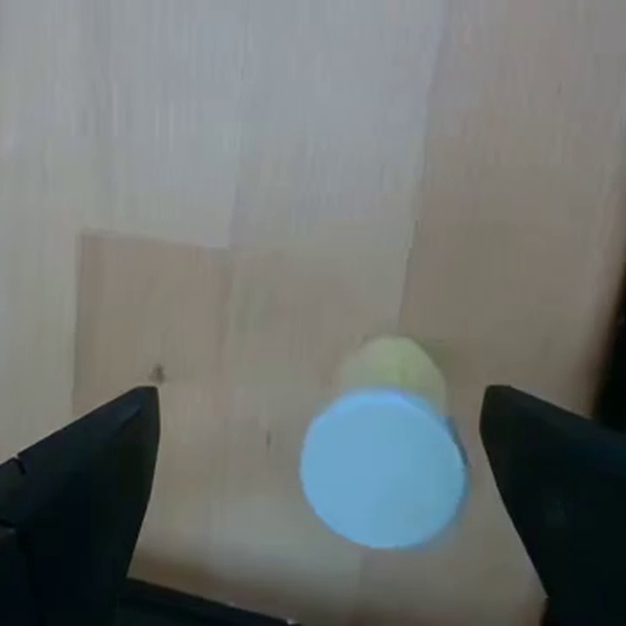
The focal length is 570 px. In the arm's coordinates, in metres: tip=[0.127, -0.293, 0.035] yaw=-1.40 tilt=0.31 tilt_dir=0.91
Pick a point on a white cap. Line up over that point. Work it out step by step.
White cap: at (385, 471)
Spot straight below the gripper: (316, 414)
Gap right in the image ≈ 0.014 m
Gap up in the image ≈ -0.002 m
Image right, in the arm's axes = (cos(yaw), sin(yaw)) = (cos(-1.40), sin(-1.40)) = (0.170, -0.985)
Image up, in the arm's axes = (-sin(yaw), cos(yaw)) = (0.985, 0.170)
Move = gap right · image right + gap up · image up = 0.014 · (0.170, -0.985) + (-0.002) · (0.985, 0.170) = (0.000, -0.014) m
Target = tip + move = (0.127, -0.293) + (0.000, -0.014) = (0.127, -0.307) m
Distance to move = √(0.000² + (-0.014)²) = 0.014 m
Already lined up (within 0.02 m)? 0.014 < 0.02, so yes
